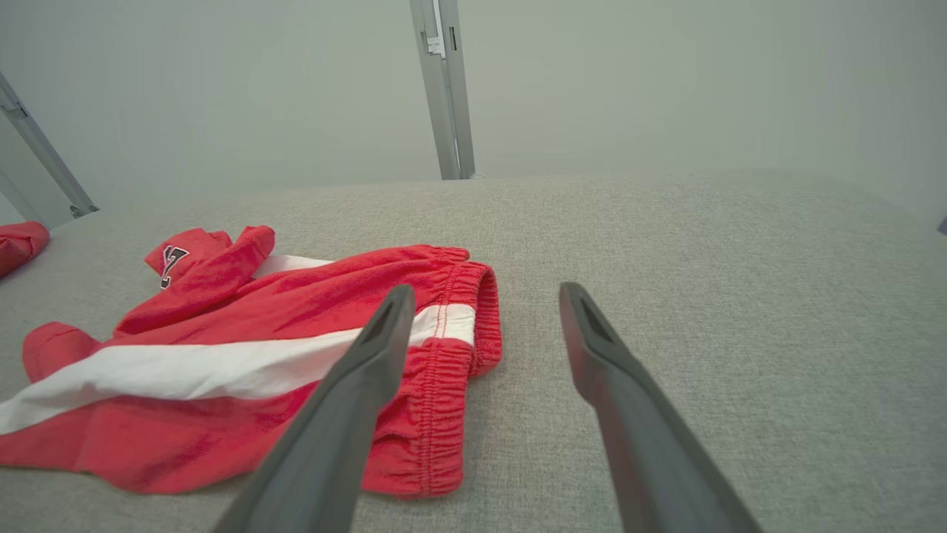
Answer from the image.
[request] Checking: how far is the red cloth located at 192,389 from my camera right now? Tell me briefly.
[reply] Estimated at 0.162 m.
